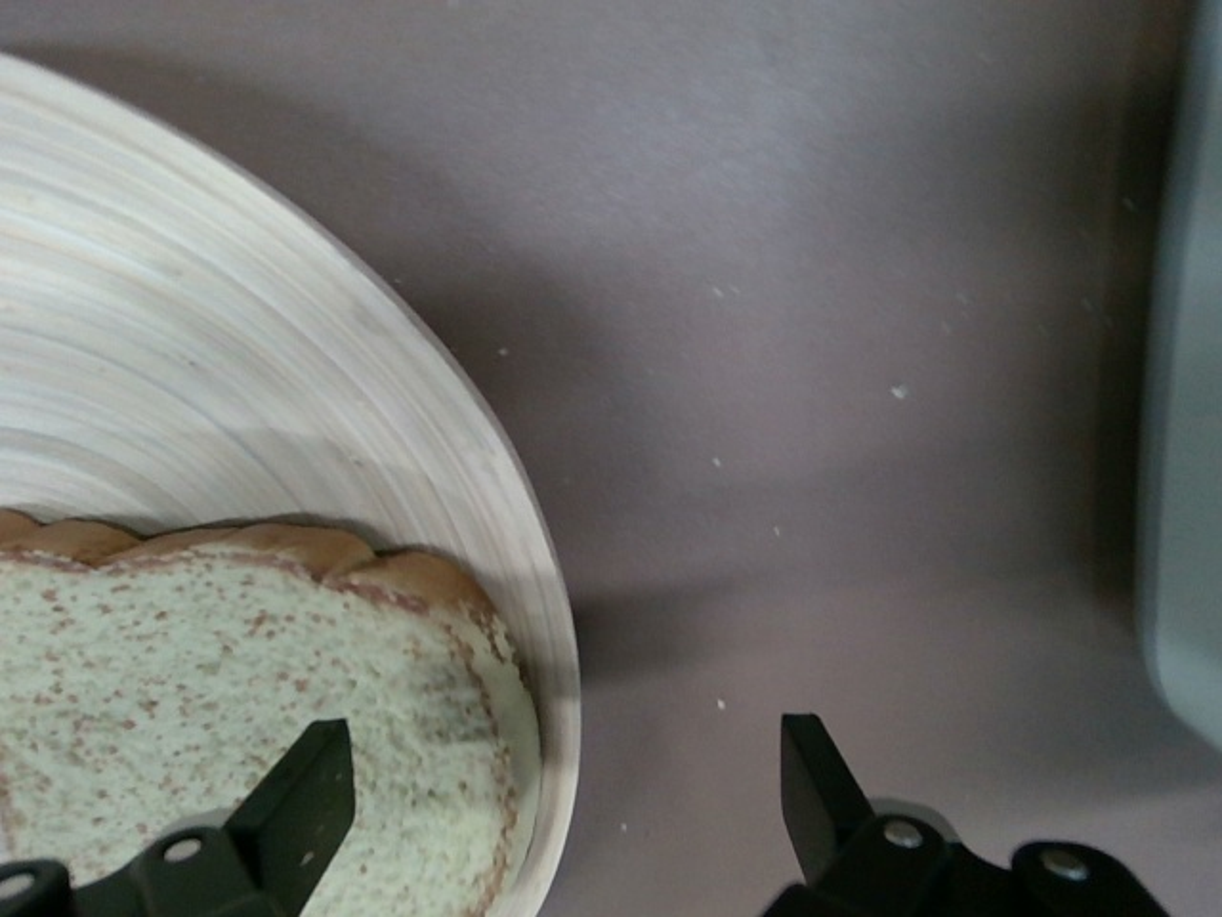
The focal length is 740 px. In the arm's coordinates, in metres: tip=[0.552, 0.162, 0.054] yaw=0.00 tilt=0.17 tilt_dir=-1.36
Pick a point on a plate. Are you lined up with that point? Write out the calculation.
Plate: pixel (210, 363)
Spot straight below the gripper: (567, 692)
Error right in the image ≈ -0.079 m
Error up in the image ≈ 0.079 m
Image right, in the arm's axes = (cos(yaw), sin(yaw)) = (cos(0.00), sin(0.00)) = (1.000, 0.000)
Image up, in the arm's axes = (-sin(yaw), cos(yaw)) = (0.000, 1.000)
Move = error right × image right + error up × image up = -0.079 × (1.000, 0.000) + 0.079 × (0.000, 1.000) = (-0.079, 0.079) m
New position = tip + move = (0.552, 0.162) + (-0.079, 0.079) = (0.473, 0.241) m
Length of the move = √((-0.079)² + 0.079²) = 0.112 m
Lined up (within 0.02 m)? 0.112 ≥ 0.02, so no
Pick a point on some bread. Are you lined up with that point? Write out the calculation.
Bread: pixel (167, 660)
Spot straight below the gripper: (567, 692)
Error right in the image ≈ -0.094 m
Error up in the image ≈ 0.011 m
Image right, in the arm's axes = (cos(yaw), sin(yaw)) = (cos(0.00), sin(0.00)) = (1.000, 0.000)
Image up, in the arm's axes = (-sin(yaw), cos(yaw)) = (0.000, 1.000)
Move = error right × image right + error up × image up = -0.094 × (1.000, 0.000) + 0.011 × (0.000, 1.000) = (-0.094, 0.011) m
New position = tip + move = (0.552, 0.162) + (-0.094, 0.011) = (0.458, 0.173) m
Length of the move = √((-0.094)² + 0.011²) = 0.095 m
Lined up (within 0.02 m)? 0.095 ≥ 0.02, so no
